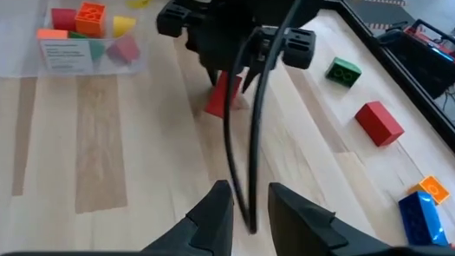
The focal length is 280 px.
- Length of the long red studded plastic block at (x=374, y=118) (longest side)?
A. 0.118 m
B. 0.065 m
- B
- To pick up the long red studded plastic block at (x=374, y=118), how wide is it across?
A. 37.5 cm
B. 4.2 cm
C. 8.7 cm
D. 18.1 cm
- B
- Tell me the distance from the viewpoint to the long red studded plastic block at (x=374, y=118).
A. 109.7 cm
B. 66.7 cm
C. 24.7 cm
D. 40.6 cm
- D
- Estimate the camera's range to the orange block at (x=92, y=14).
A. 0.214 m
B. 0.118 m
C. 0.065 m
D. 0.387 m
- D
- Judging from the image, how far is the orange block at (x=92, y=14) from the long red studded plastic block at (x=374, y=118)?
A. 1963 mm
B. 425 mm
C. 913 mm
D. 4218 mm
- B
